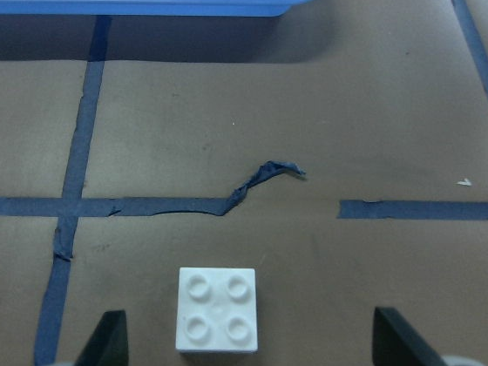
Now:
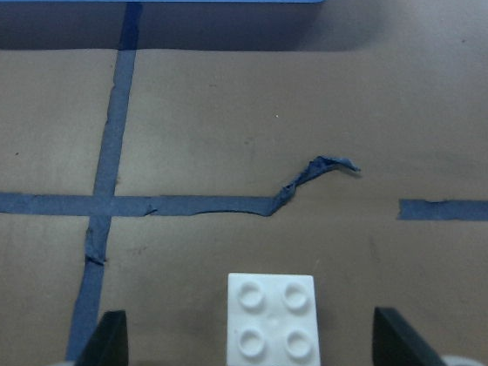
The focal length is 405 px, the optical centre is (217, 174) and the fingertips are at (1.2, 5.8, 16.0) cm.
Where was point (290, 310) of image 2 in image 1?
[233, 299]
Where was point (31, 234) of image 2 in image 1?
[4, 234]
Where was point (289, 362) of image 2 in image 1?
[230, 344]
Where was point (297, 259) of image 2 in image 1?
[246, 254]
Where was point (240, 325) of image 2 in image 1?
[188, 313]
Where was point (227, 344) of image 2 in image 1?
[177, 330]
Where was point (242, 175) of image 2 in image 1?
[199, 178]
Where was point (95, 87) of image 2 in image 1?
[65, 96]
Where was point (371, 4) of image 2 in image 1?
[325, 18]
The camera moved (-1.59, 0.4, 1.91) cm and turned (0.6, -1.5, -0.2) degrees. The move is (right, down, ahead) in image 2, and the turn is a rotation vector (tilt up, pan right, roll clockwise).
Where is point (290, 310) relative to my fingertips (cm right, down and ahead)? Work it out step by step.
Match in image 1: (233, 299)
Lens distortion: small
With the camera's turn undone = (233, 299) rotated by (-0.6, 1.5, 0.2) degrees = (243, 304)
Shift in x = 243 − 290 = -47 px
Pixels from centre = 243 − 217 = 26 px
Depth = (focal length × move right − pixels from centre × move ahead) / shift = (405 × (-1.59) − 26 × 1.91) / (-47) = (-643.95 − 49.66) / (-47) = -693.61 / (-47) = 14.8 cm
Right of the camera = (x − centre x) × depth / focal length = (290 − 217) × 14.8 / 405 = 2.7 cm
Down from the camera = (y − centre y) × depth / focal length = (310 − 174) × 14.8 / 405 = 5.0 cm
From the fingertips = (right, down, depth) − fingertips = (2.7, 5.0, 14.8) − (1.2, 5.8, 16.0) = (1.5, -0.8, -1.2) cm
Between the fingers? yes
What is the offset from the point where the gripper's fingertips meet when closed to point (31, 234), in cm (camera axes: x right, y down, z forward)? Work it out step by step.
Match in image 1: (4, 234)
Lens distortion: small
With the camera's turn undone = (4, 234) rotated by (-0.6, 1.5, 0.2) degrees = (17, 237)
Shift in x = 17 − 31 = -14 px
Pixels from centre = 17 − 217 = -200 px
Depth = (focal length × move right − pixels from centre × move ahead) / shift = (405 × (-1.59) − (-200) × 1.91) / (-14) = (-643.95 − (-382)) / (-14) = -261.95 / (-14) = 18.7 cm
Right of the camera = (x − centre x) × depth / focal length = (31 − 217) × 18.7 / 405 = -8.6 cm
Down from the camera = (y − centre y) × depth / focal length = (234 − 174) × 18.7 / 405 = 2.8 cm
From the fingertips = (right, down, depth) − fingertips = (-8.6, 2.8, 18.7) − (1.2, 5.8, 16.0) = (-9.8, -3.0, 2.7) cm
Between the fingers? no
